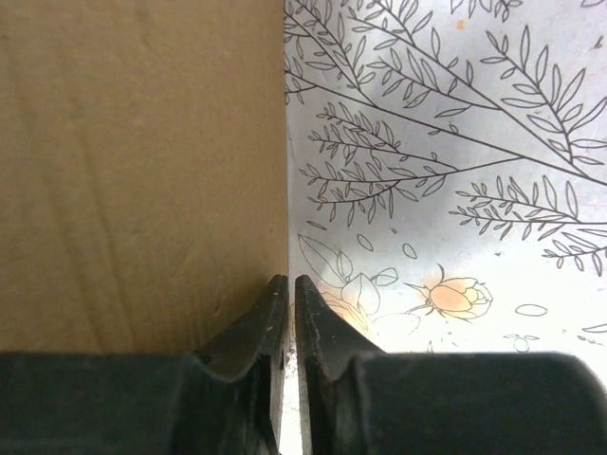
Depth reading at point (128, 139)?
approx. 78 millimeters
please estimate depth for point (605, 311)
approx. 115 millimeters
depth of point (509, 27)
approx. 98 millimeters
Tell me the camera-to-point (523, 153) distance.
approx. 108 millimeters
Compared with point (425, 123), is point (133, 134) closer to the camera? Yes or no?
yes
